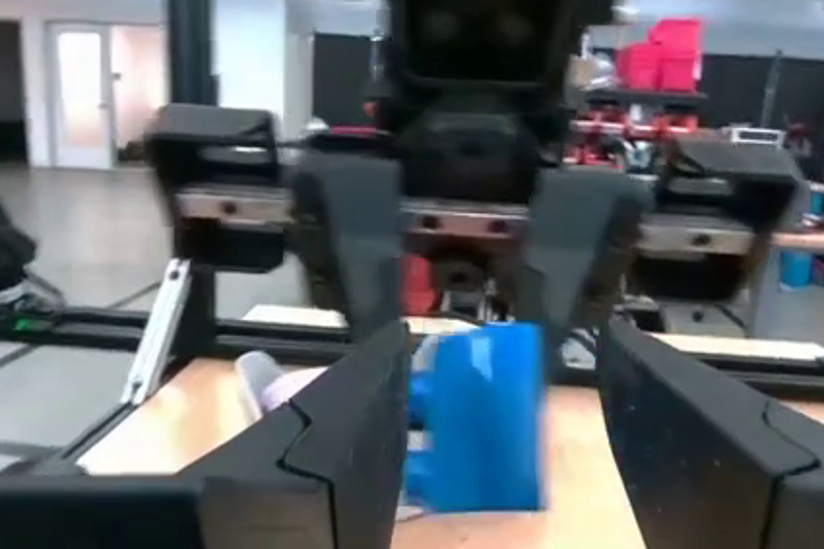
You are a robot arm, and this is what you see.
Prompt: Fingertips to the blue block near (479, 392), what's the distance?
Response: 1.0 centimeters

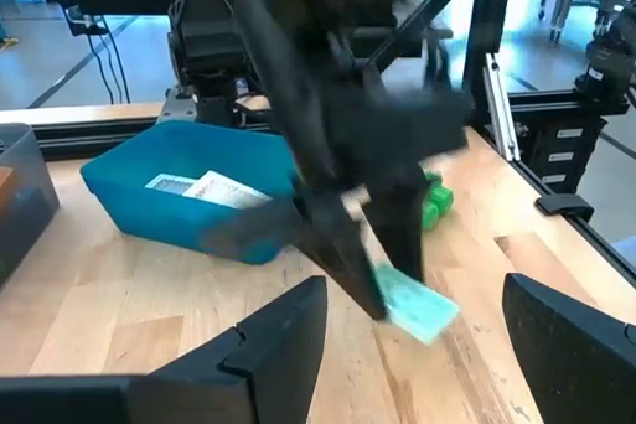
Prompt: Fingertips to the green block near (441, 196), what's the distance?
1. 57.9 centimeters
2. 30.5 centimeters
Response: 2

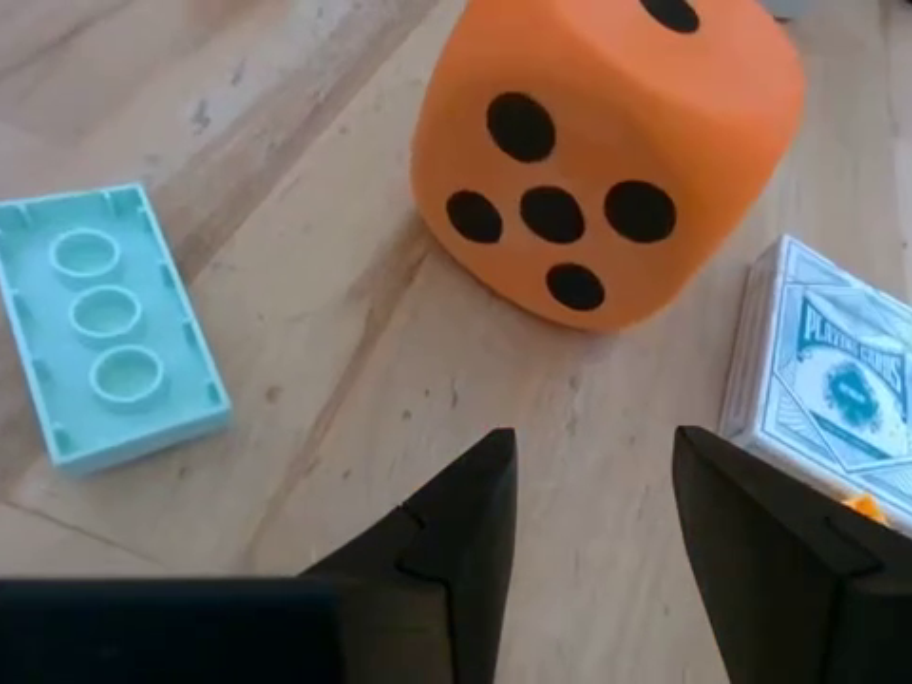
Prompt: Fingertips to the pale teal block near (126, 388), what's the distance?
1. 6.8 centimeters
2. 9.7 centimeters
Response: 2

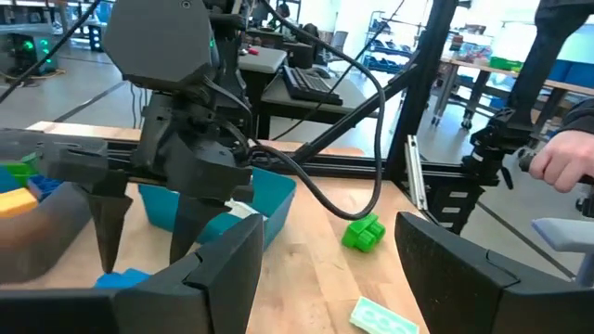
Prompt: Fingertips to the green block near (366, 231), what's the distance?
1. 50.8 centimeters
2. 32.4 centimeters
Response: 2

